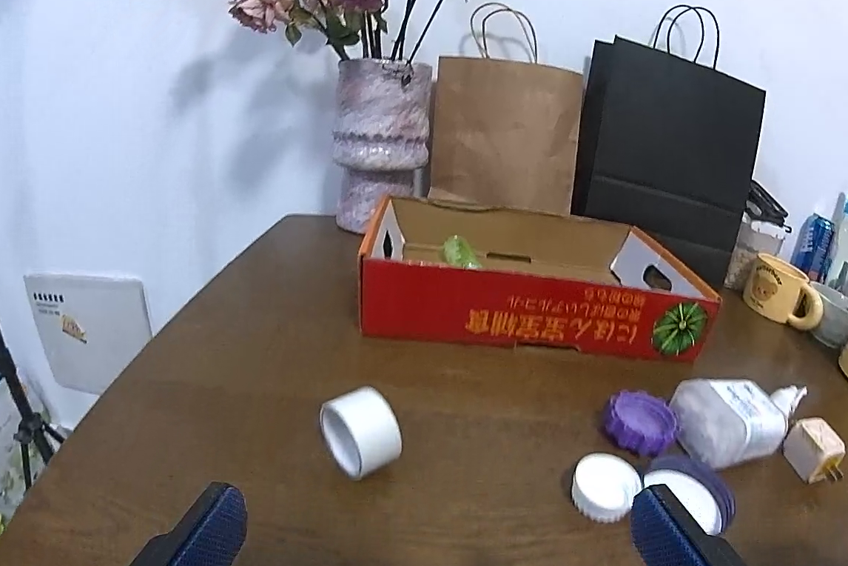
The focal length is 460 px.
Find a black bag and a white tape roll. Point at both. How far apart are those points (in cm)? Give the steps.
Black bag: at (665, 146), depth ≈ 50.3 cm
White tape roll: at (359, 432), depth ≈ 22.2 cm
Offset across the image ≈ 45.8 cm
Depth offset = 50.3 - 22.2 = 28.1 cm
Distance = √(offset across the image² + depth offset²) = √(45.8² + 28.1²) = 53.7 cm
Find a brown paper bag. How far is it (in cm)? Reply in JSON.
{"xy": [503, 131], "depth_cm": 55.2}
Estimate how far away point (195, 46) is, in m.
0.53
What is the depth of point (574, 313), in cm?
35.9
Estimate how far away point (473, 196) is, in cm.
60.0
